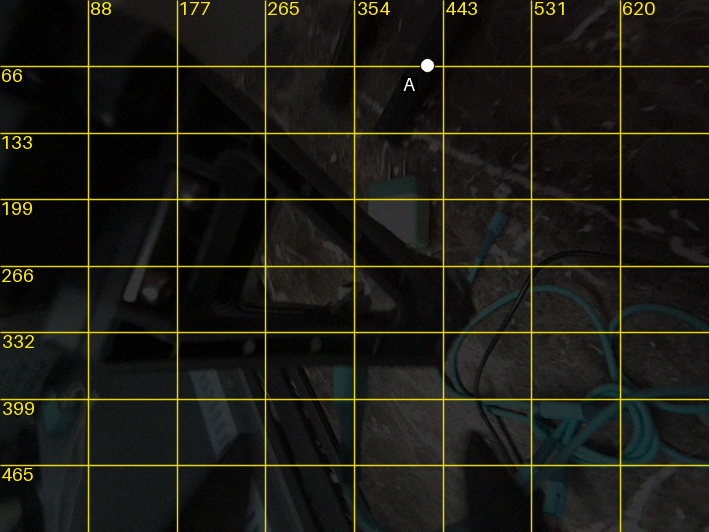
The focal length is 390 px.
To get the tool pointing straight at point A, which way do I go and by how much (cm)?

5.3cm to the right and 6.1cm up

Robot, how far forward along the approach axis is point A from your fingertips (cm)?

24.8cm

